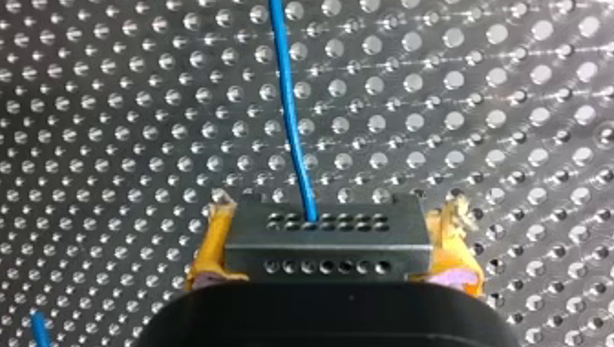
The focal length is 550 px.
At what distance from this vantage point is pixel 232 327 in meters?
0.08

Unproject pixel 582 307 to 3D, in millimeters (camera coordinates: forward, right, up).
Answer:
(283, 145, -71)

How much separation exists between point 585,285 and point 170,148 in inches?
9.69

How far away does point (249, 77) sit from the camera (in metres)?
0.31

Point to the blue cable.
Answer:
(293, 106)

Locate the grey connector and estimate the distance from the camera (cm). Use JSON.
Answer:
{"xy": [324, 231], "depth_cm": 12.0}

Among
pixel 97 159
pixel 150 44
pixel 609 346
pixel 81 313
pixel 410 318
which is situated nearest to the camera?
pixel 410 318

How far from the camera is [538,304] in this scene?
0.29 meters

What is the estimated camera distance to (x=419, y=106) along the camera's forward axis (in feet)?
0.92

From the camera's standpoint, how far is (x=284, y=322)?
79mm

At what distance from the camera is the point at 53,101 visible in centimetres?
35.1

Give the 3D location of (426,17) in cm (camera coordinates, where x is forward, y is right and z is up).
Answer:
(26.7, 5.8, 7.6)

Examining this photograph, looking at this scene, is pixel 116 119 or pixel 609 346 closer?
pixel 609 346

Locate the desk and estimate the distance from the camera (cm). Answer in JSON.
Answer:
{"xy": [582, 106], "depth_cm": 25.6}

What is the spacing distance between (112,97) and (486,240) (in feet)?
0.77

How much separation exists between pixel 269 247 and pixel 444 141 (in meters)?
0.18

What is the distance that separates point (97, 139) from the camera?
351 millimetres

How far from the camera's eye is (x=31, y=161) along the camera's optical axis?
37.2 cm

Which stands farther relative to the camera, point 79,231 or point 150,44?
point 79,231

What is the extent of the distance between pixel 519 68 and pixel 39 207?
0.32 metres
